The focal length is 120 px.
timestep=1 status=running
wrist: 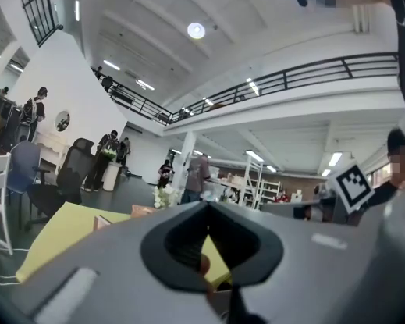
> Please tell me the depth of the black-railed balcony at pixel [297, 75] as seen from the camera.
1.65 metres or so.
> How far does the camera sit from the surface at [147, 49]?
It's roughly 3.43 metres from the lens.
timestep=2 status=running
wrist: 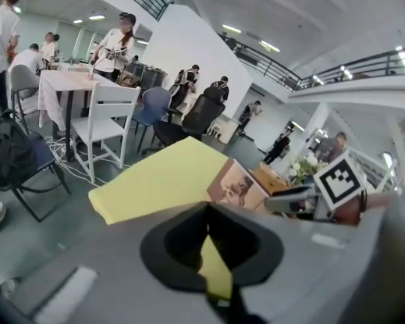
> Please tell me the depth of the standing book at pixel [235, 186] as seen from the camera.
The camera is 0.33 metres from the standing book at pixel [235, 186].
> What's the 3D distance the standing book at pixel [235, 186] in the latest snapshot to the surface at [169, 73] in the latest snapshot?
Around 3.92 metres, point to point.
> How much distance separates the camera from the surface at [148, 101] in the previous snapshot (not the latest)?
4.84 metres or so.
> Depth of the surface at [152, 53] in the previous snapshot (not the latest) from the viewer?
3.67 metres from the camera.
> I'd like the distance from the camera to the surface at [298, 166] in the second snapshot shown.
About 0.50 metres.
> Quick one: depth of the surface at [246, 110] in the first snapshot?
Its depth is about 2.13 metres.
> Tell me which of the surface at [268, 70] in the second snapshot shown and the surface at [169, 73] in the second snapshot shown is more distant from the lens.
Farther: the surface at [268, 70] in the second snapshot shown
